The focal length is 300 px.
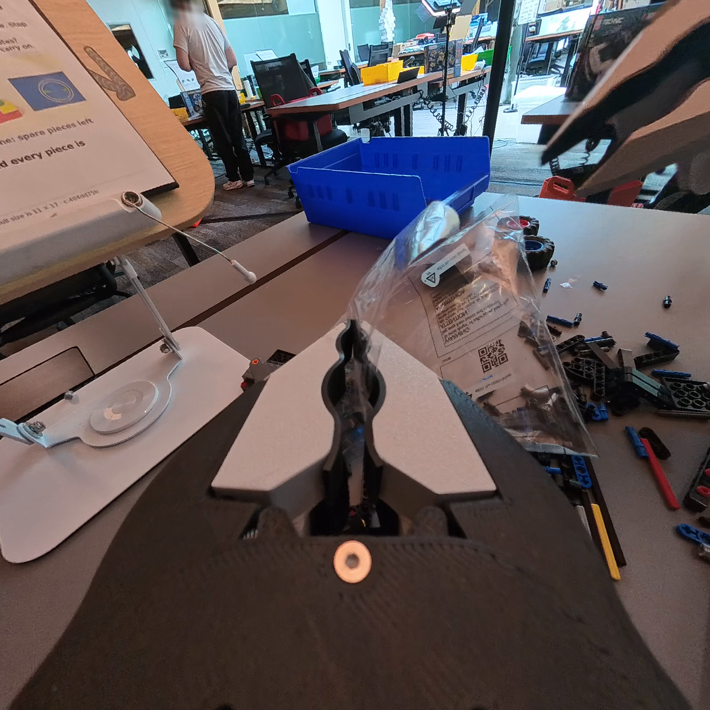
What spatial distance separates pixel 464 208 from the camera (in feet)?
1.657

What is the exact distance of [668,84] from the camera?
0.149 meters

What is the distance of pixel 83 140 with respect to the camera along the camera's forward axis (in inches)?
7.84

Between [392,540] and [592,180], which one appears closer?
[392,540]

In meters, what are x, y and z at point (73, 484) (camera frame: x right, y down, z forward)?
(-0.237, 0.109, 0.251)

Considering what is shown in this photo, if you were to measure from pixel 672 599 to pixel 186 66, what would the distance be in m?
4.398

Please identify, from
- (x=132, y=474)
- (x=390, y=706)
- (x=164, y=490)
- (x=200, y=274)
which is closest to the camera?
(x=390, y=706)

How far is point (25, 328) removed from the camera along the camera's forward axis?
1075mm

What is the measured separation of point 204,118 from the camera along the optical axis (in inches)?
128.94

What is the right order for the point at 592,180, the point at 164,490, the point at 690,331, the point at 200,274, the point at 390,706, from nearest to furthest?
the point at 390,706, the point at 164,490, the point at 592,180, the point at 690,331, the point at 200,274

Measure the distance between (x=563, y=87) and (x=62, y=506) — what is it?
567.9 centimetres

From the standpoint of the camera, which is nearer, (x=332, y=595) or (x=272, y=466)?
(x=332, y=595)

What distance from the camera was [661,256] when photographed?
36.8 centimetres

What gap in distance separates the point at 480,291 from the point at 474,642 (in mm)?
180

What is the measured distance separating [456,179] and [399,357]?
57.9 centimetres

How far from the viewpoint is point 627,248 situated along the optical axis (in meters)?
0.392

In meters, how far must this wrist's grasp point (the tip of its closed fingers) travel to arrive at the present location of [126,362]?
0.344

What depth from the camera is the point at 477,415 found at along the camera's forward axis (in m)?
0.082

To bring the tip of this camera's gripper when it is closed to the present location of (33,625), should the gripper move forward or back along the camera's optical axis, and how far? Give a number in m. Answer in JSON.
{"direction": "forward", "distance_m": 0.035}

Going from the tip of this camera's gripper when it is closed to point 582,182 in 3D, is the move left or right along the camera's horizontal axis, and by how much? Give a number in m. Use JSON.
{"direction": "right", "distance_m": 0.115}

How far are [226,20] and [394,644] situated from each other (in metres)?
7.703

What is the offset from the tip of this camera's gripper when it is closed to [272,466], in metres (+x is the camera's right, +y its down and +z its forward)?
(-0.019, 0.041, -0.083)

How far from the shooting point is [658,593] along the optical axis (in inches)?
6.29

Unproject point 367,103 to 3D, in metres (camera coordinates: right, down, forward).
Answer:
(0.085, -1.769, 2.097)

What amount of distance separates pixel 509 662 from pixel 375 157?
75.2 cm

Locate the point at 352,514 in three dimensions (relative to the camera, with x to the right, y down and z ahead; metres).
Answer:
(-0.001, 0.110, 0.206)
